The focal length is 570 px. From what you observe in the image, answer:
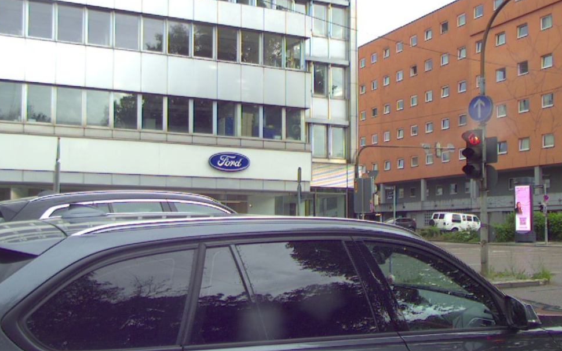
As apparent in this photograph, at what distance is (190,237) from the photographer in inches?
85.6

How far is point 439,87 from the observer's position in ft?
249

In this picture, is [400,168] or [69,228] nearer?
[69,228]

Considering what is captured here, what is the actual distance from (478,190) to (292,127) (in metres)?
49.6

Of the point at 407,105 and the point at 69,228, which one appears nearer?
the point at 69,228

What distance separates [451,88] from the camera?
73.5 meters

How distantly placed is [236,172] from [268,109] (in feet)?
16.4

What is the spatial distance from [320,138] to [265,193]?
541cm

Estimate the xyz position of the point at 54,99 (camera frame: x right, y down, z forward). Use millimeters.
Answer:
(-10902, -3513, 26486)

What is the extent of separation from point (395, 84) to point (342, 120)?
49895 mm

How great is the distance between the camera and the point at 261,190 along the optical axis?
102ft

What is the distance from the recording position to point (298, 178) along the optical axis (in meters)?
29.1

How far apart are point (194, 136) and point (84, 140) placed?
511cm

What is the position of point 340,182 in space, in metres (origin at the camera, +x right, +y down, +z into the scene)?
(3.43, 0.44, 34.26)

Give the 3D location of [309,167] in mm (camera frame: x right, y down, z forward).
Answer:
(1522, -441, 33358)

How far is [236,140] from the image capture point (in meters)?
27.5

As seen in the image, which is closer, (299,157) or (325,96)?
(299,157)

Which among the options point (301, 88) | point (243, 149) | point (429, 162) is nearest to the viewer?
point (243, 149)

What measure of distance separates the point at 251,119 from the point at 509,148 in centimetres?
4557

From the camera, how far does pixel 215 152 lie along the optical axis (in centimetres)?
2677

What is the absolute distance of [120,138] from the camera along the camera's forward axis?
2474cm

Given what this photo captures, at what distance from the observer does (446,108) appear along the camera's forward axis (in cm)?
7402

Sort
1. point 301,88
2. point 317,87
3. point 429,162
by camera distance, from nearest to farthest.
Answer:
point 301,88, point 317,87, point 429,162
